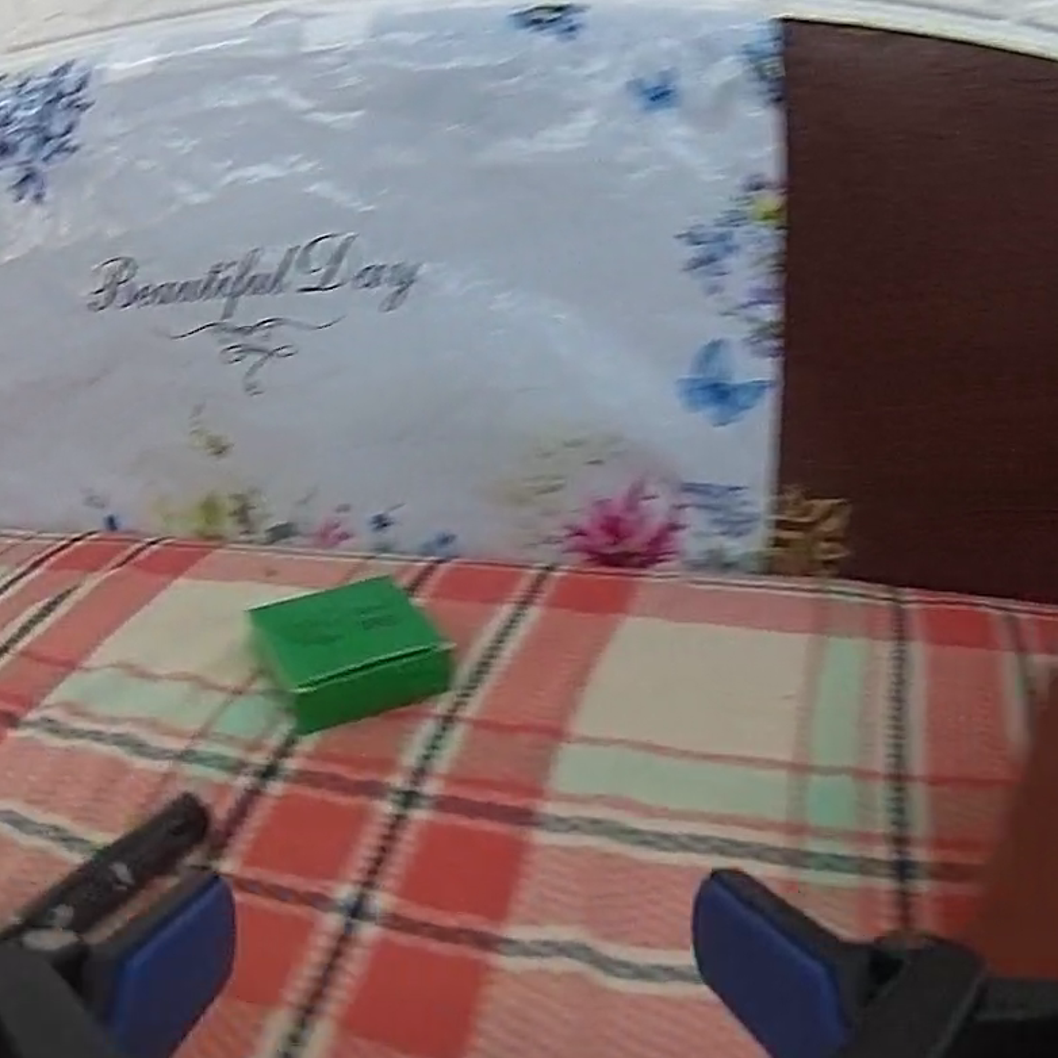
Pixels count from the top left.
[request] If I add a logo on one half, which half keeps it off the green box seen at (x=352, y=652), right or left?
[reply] right
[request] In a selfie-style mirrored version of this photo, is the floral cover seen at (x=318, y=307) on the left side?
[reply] no
